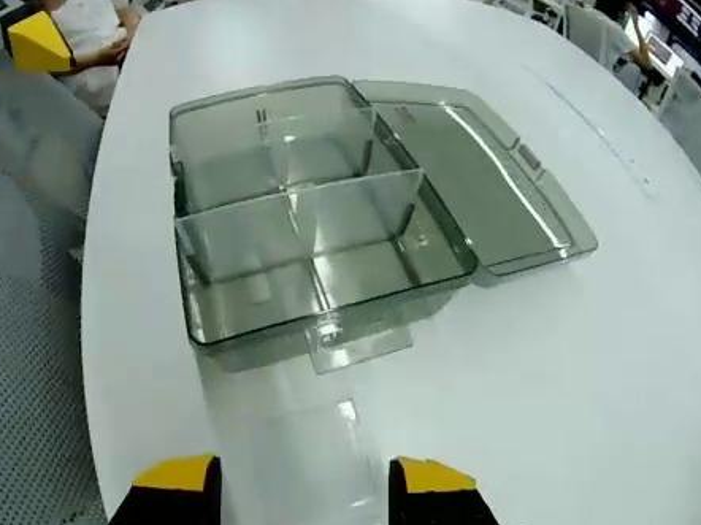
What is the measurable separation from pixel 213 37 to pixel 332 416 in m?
0.48

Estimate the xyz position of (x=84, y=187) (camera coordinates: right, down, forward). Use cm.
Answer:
(-24.9, -8.4, 24.4)

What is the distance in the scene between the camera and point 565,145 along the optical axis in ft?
0.97

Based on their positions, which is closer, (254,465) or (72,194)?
(254,465)

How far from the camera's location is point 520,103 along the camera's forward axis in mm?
327

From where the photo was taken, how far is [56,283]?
0.627 ft

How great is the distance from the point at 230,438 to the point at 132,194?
0.18m

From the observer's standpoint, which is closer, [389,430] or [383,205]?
[389,430]

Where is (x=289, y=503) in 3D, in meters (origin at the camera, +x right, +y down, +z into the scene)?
(-0.023, 0.102, 0.114)

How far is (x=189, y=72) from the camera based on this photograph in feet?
0.97

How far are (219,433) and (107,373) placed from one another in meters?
0.07

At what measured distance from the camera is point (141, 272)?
16.5cm

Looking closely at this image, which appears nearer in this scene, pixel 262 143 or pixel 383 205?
pixel 383 205

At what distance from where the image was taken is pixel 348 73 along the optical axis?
0.30m

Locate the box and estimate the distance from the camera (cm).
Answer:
(305, 232), 16.0 cm

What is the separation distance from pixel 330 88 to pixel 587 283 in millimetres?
222

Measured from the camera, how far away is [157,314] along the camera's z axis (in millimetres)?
152

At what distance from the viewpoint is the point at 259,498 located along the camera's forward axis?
0.11 m
